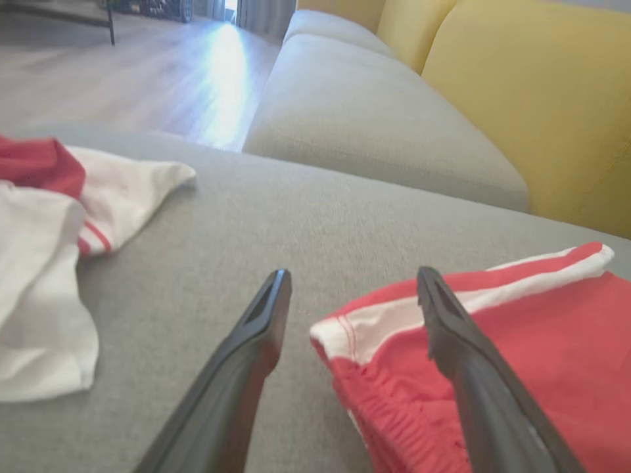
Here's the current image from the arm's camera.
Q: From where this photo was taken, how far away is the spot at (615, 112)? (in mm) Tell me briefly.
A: The z-distance from the camera to the spot at (615, 112) is 496 millimetres.
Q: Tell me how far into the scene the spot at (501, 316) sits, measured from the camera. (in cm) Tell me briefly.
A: Along the camera's viewing axis, the spot at (501, 316) is 19.6 centimetres out.
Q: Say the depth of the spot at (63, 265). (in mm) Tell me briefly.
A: The camera sees the spot at (63, 265) at a depth of 163 millimetres.
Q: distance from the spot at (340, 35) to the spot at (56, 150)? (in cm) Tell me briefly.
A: Straight-line distance, the spot at (340, 35) to the spot at (56, 150): 167.0 centimetres.
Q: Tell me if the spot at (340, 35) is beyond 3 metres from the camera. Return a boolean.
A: False
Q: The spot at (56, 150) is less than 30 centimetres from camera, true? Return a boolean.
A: True
